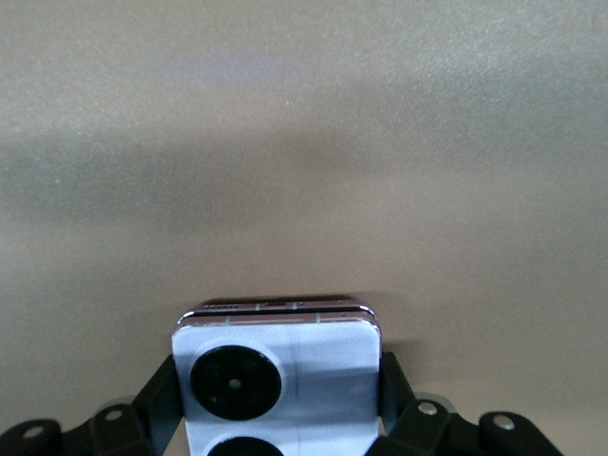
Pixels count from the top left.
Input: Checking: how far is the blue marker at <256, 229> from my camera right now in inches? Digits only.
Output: Not in this picture.
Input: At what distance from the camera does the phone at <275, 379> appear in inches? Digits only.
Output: 5.0
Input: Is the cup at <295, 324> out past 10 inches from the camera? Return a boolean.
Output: Not in frame.
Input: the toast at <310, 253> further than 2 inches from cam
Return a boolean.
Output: Not in view.
